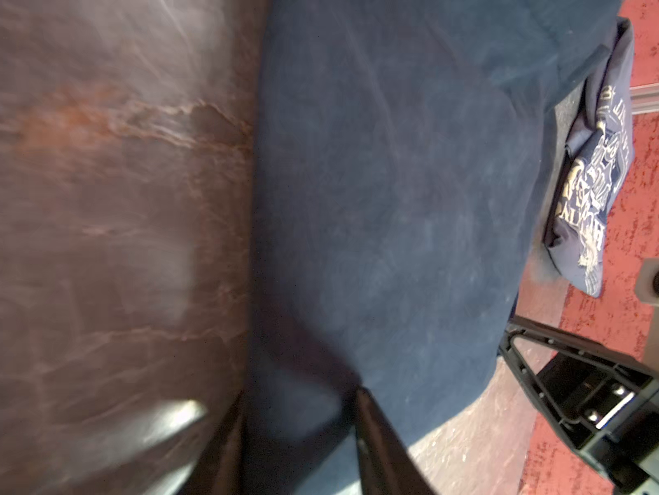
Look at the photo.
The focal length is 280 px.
Which is further off, the point at <589, 451> or the point at <128, 256>? Answer in a sentence.
The point at <589, 451> lies farther out.
Which is further off, the point at <569, 114> or the point at <250, 423>? Answer in a sentence.
The point at <569, 114> lies farther out.
Which is further off, the point at <446, 131> or the point at <574, 361>? Answer in a sentence.
The point at <574, 361> lies farther out.
distance camera the point at <173, 364>
Report lengths in mm. Tell me briefly.
Somewhere near 77 millimetres.
